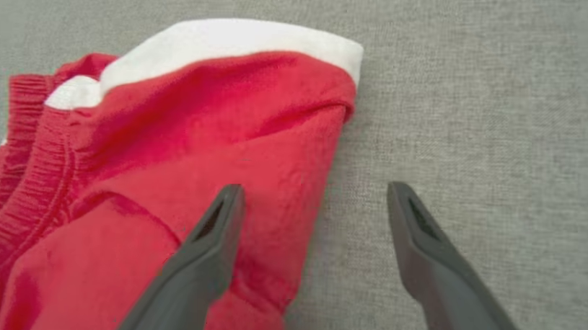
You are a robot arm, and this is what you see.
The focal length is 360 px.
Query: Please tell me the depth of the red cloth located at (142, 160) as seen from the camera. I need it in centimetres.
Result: About 14.5cm
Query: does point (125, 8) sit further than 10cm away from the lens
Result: Yes
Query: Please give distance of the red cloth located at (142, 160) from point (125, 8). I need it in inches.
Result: About 6.4in
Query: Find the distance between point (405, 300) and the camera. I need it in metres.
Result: About 0.123m
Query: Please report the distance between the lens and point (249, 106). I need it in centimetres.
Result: About 13.3cm
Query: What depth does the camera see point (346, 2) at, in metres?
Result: About 0.180m
